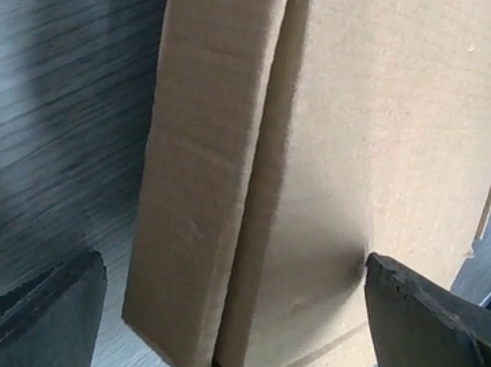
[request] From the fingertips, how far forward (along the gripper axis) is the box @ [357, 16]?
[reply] 1.9 cm or so.
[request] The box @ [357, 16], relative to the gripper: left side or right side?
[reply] I'd say right.
